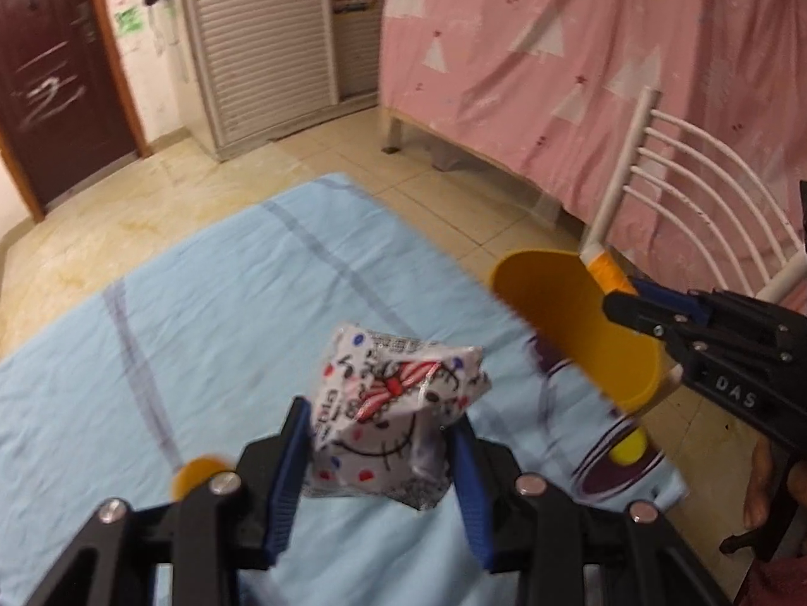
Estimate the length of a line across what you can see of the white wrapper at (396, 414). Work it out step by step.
True size ~ 4.5 cm
Endpoints: (383, 494), (410, 339)
Size in pixels = sqrt((410 - 383)**2 + (494 - 339)**2) = 157 px
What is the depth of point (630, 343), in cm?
42.3
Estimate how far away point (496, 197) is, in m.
1.45
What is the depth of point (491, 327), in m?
0.25
